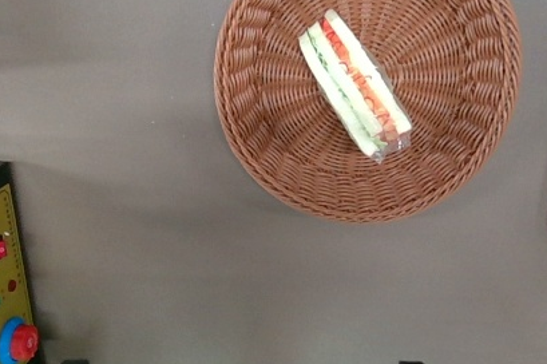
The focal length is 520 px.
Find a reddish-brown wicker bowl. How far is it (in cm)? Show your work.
Pixel: (421, 0)
Opposite edges: (215, 67), (519, 67)
Size in pixels = 519 - 215 = 304 px
Real size ~ 28.8 cm
Distance from the camera = focal length * real size / size in pixels = 520 * 28.8 / 304 = 49.3 cm
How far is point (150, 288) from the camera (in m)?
0.655
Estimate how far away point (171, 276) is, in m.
0.648
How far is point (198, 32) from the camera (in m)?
0.538
